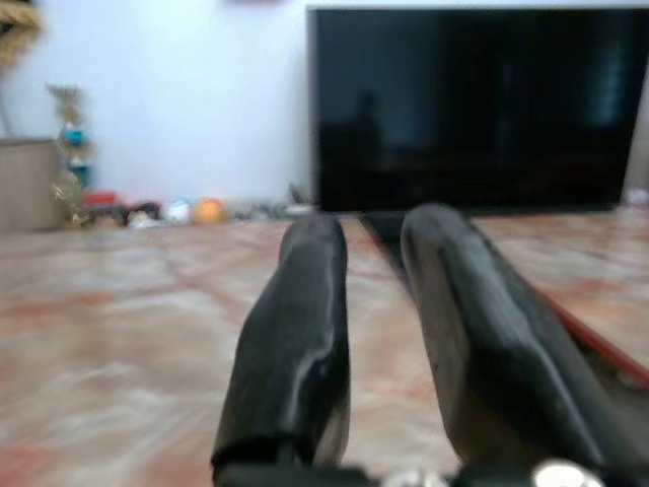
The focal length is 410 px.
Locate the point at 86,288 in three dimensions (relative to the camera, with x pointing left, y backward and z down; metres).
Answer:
(0.328, -0.558, 0.065)

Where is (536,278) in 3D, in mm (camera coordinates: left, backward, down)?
(-303, -581, 53)

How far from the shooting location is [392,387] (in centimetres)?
34.4

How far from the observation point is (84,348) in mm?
414

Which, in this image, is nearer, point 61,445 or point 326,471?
point 326,471

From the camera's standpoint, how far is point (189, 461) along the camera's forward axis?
27.4 cm

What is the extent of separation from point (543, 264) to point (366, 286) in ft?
1.001

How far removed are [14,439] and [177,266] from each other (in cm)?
35.0

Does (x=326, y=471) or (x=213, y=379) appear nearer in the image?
(x=326, y=471)

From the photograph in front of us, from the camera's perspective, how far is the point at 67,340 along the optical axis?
1.413 ft

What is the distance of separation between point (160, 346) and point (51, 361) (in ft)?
0.336

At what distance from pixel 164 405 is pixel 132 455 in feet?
0.165

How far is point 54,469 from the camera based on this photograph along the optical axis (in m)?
0.273

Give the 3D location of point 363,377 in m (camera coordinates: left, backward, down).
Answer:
(-0.034, -0.357, 0.119)

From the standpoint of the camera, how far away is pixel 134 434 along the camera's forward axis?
29.9 cm

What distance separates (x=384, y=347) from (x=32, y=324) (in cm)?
40.2

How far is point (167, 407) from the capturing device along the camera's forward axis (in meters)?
0.325

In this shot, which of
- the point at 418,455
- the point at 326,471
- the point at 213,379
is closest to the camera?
the point at 326,471

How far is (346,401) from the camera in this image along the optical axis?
72 millimetres

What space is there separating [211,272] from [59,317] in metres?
0.196

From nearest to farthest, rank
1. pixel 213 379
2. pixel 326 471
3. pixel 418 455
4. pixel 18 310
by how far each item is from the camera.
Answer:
1. pixel 326 471
2. pixel 418 455
3. pixel 213 379
4. pixel 18 310

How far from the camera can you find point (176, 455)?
0.915 ft
